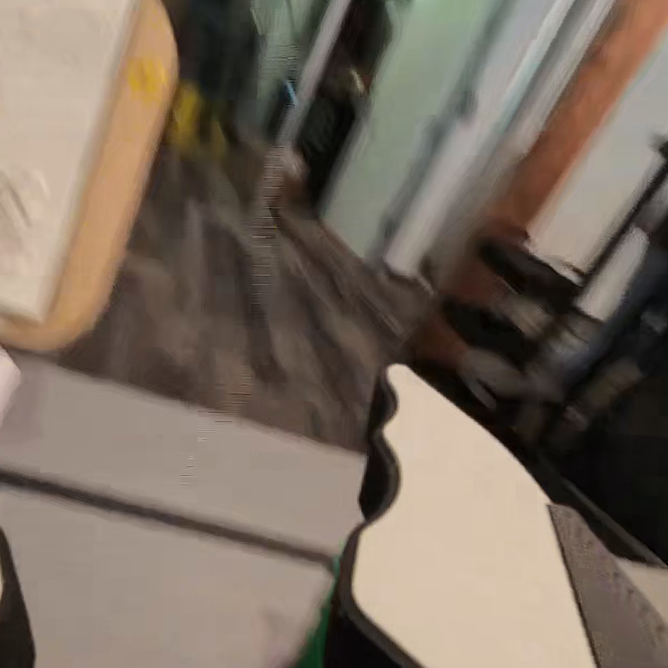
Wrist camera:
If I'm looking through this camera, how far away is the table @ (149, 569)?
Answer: 40.2 centimetres
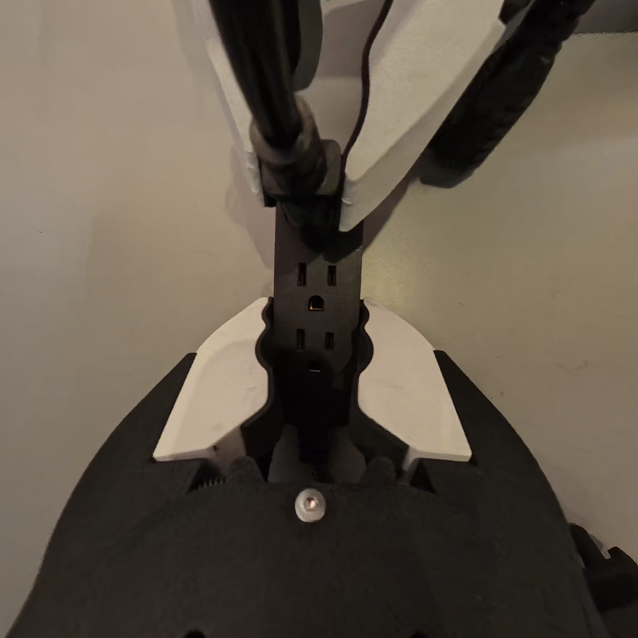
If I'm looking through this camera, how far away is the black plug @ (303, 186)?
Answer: 6.9 centimetres
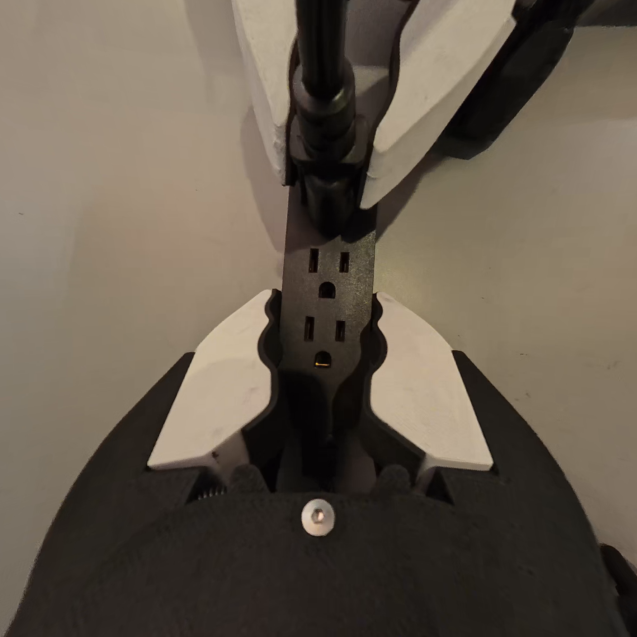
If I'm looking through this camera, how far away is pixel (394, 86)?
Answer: 7.9 centimetres
